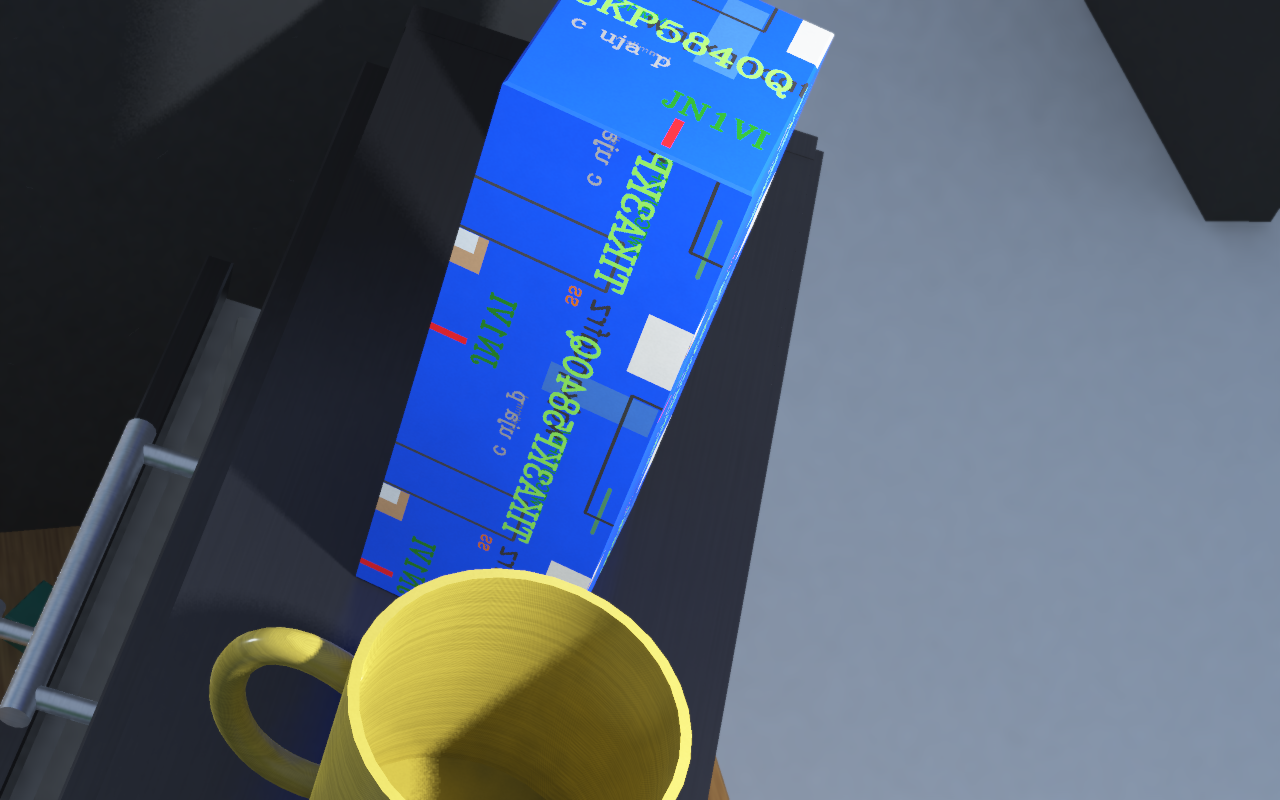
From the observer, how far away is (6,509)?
1190 millimetres

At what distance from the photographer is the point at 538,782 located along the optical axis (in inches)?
27.13

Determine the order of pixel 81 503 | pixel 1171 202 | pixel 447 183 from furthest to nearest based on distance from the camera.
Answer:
pixel 1171 202
pixel 81 503
pixel 447 183

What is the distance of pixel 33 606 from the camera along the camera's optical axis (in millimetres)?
1153

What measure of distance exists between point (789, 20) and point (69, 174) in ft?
1.606

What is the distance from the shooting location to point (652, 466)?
79.6 centimetres

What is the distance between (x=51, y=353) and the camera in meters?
1.109

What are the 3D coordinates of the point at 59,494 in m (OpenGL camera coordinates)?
(-0.298, -0.048, -1.193)

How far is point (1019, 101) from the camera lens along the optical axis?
2914 millimetres

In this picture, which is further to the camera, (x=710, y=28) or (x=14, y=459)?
(x=14, y=459)

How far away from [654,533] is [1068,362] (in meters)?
1.904

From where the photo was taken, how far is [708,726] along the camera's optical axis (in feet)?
2.396

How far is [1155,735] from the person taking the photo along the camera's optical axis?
7.519ft

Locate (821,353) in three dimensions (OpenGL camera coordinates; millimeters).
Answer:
(197, 50, -2520)

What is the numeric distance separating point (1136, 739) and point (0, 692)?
140.6 cm

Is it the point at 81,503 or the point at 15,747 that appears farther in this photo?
the point at 81,503

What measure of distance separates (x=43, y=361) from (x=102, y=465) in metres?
0.091
